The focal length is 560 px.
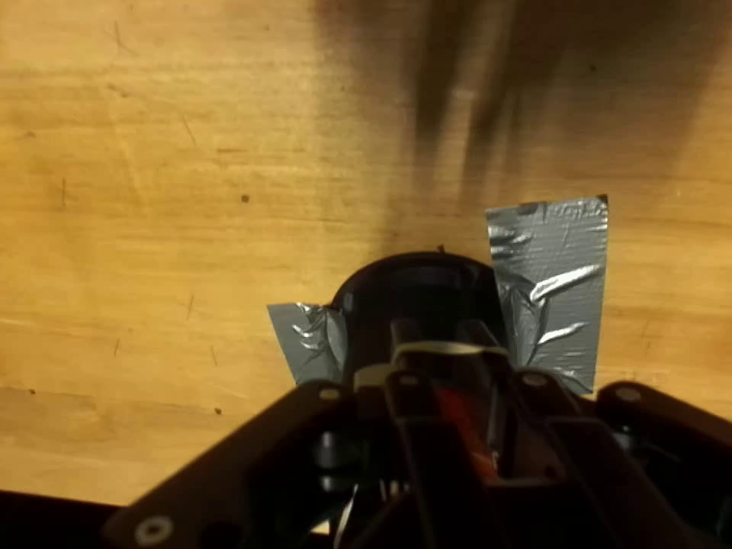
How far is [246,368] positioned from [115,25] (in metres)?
0.193

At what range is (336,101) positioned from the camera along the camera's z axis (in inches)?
8.56

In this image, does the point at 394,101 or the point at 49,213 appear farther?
the point at 49,213

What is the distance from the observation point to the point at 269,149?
233 mm

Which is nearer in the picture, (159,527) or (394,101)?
(159,527)

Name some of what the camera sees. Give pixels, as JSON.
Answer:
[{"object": "pale rubber band", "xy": [451, 348]}]

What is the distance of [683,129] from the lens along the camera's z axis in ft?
0.694

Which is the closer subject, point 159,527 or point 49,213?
point 159,527

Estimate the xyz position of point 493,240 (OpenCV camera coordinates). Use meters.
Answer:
(0.056, -0.015, 0.251)

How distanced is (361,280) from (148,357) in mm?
152

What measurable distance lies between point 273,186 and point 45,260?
0.140 meters

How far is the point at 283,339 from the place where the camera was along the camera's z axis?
30.6 cm

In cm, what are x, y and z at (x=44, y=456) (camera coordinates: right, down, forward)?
(-25.5, 14.4, 43.0)

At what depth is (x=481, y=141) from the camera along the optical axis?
222 millimetres

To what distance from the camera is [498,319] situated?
268mm

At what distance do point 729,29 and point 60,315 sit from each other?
1.104 ft

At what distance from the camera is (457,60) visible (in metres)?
0.204

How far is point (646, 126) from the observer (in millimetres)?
213
